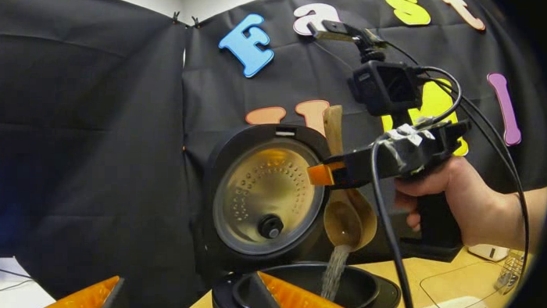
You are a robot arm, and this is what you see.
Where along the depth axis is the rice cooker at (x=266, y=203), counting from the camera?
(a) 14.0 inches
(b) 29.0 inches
a
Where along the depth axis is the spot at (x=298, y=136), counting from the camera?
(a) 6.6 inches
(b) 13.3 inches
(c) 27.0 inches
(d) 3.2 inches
b
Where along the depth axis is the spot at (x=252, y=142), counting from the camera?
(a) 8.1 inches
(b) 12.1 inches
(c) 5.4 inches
b
